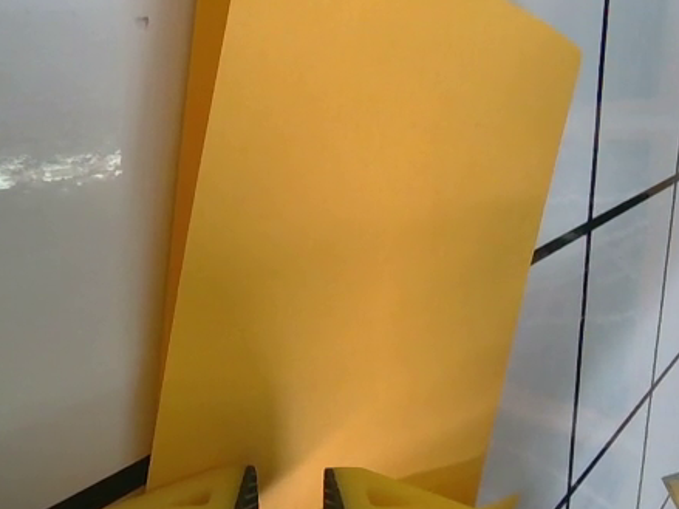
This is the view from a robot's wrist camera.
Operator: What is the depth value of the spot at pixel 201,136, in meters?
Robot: 0.078 m
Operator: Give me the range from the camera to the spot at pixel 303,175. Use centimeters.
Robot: 9.2 cm
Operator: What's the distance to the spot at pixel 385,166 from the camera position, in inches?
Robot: 4.2 in
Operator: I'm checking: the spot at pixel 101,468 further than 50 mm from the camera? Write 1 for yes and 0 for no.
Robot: 1
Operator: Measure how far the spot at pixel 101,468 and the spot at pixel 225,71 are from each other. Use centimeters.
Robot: 5.4 cm
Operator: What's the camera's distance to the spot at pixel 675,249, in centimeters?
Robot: 29.3 cm
